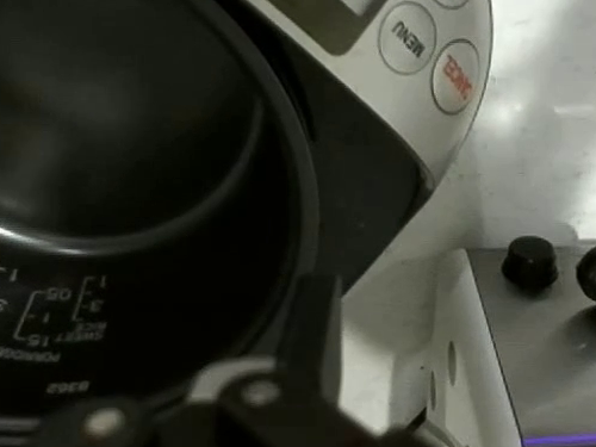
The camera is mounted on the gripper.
Locate a dial with one point. (528,264)
From where this photo was taken, how far away is point (337,271)? In centimetres, please. Approximately 31.6 centimeters.
